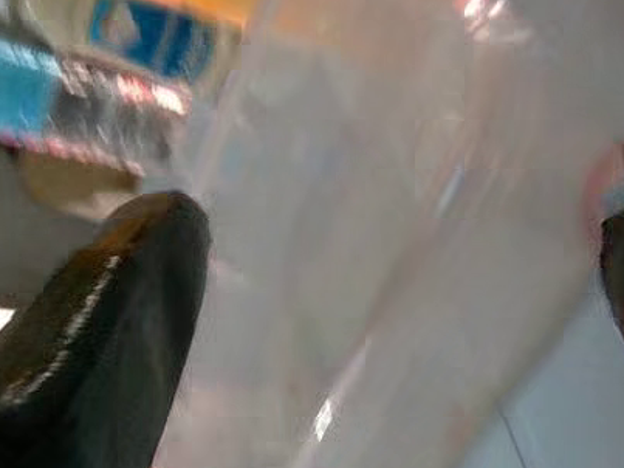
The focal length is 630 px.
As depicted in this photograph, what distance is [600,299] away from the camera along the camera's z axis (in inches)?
4.09

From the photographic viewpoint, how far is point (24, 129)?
43.4cm

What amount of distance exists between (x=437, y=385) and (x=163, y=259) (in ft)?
0.263

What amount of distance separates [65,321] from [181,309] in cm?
2.4

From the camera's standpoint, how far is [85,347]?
0.212ft

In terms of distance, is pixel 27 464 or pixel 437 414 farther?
pixel 437 414

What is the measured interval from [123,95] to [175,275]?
38.5 centimetres

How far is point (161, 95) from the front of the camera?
450 millimetres

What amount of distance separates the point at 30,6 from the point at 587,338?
0.333 meters

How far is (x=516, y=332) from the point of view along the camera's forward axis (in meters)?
0.121

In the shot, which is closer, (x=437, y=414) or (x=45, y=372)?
(x=45, y=372)

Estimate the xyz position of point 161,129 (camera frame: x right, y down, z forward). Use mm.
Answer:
(-107, -75, 452)

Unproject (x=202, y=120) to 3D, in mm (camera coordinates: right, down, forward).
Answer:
(-71, -74, 408)

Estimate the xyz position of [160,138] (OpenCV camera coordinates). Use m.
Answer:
(-0.108, -0.069, 0.455)

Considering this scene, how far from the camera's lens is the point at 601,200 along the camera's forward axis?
10.7 cm

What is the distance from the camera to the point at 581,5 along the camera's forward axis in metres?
0.116

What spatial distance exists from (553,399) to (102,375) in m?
0.080

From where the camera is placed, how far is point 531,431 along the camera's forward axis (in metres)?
0.115

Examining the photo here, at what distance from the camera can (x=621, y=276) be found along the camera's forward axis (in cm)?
9.0
